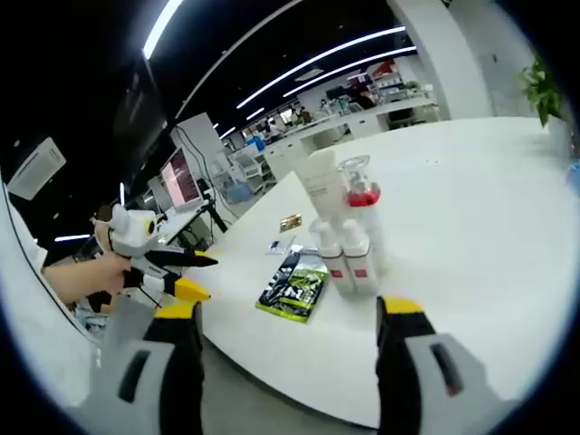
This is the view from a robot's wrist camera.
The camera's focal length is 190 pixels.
line length the dark-and-green pouch at (294, 287) to the tall white tube at (322, 188) - 0.173 m
pixel (249, 147) depth beyond the red-collared pump bottle at (362, 207) - 3.388 m
the tall white tube at (322, 188) camera depth - 0.229 m
the dark-and-green pouch at (294, 287) distance from viewpoint - 0.303 m
farther from camera (pixel (181, 205) vs pixel (196, 86)) - Pixel (196, 86)
